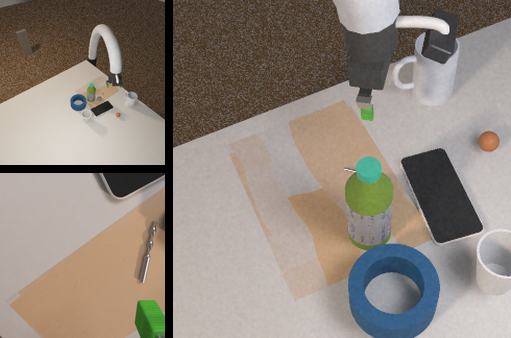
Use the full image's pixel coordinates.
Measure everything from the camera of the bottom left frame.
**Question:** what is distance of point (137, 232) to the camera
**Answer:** Its depth is about 22.9 centimeters.

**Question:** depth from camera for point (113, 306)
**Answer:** It's roughly 25.8 centimeters from the lens.

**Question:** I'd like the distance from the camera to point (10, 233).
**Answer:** Roughly 23.1 centimeters.

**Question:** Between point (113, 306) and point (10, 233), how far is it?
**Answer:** About 12.8 centimeters, straight-line.

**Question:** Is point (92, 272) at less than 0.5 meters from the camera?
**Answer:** Yes.

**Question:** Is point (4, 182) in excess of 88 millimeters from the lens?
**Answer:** Yes.

